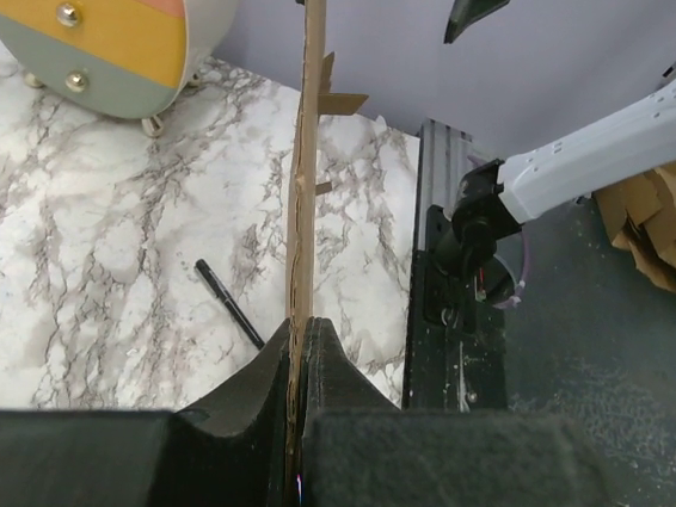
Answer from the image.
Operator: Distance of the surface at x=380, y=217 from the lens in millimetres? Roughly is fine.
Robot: About 649 millimeters.
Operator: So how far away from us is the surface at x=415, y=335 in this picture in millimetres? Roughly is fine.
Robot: About 549 millimeters.
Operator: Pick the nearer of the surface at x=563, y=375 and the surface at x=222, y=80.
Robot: The surface at x=563, y=375.
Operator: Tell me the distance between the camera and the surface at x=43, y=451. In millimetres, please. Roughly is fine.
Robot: About 31 millimeters.
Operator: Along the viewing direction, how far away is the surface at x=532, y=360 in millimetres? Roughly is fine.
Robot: About 587 millimeters.
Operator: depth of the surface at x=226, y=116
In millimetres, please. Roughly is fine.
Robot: About 663 millimeters.
